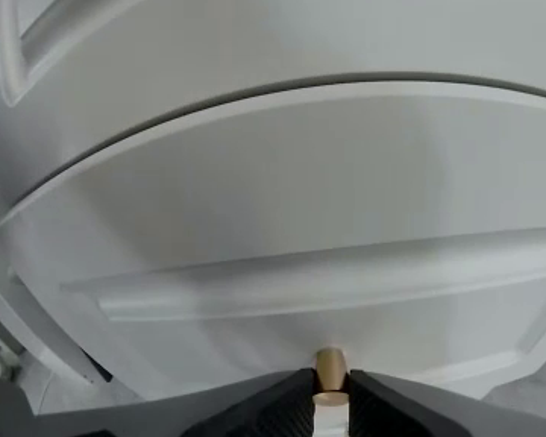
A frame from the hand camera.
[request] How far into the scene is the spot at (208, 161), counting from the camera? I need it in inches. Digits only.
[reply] 3
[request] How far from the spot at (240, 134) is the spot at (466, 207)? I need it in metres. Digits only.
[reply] 0.09
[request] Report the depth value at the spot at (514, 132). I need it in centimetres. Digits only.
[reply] 6
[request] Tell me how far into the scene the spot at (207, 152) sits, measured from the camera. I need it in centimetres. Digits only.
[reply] 8
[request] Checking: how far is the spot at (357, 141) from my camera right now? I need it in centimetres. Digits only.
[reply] 7
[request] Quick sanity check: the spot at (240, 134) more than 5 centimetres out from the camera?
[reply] yes
